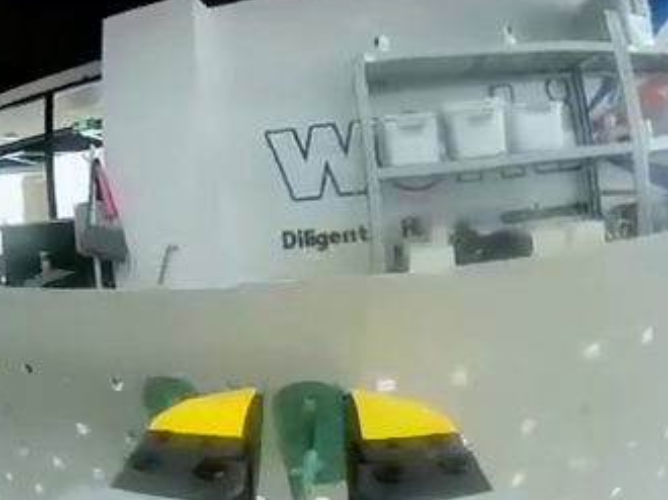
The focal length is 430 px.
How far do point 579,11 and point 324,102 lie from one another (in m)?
1.884

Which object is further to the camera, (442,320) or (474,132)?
(474,132)

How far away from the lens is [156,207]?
97.72 inches

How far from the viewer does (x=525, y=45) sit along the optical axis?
6.071 feet

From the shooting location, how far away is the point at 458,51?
1878mm

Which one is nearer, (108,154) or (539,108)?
(539,108)

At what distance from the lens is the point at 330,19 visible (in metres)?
2.451

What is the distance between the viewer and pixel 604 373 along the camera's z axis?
5.27 inches

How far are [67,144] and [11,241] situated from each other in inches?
40.86

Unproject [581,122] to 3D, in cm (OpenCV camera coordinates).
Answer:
(162.9, -75.9, 235.6)

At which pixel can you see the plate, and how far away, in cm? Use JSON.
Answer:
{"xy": [594, 403], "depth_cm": 13.6}

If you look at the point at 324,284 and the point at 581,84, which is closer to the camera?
the point at 324,284

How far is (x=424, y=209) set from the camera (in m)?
2.516

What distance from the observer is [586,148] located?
188.6 centimetres

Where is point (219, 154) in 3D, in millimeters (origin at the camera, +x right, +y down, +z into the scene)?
(-718, -593, 2583)

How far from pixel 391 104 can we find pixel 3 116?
3.844 m

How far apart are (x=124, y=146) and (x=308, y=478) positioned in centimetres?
275.3

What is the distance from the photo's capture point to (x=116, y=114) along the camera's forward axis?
242.1cm
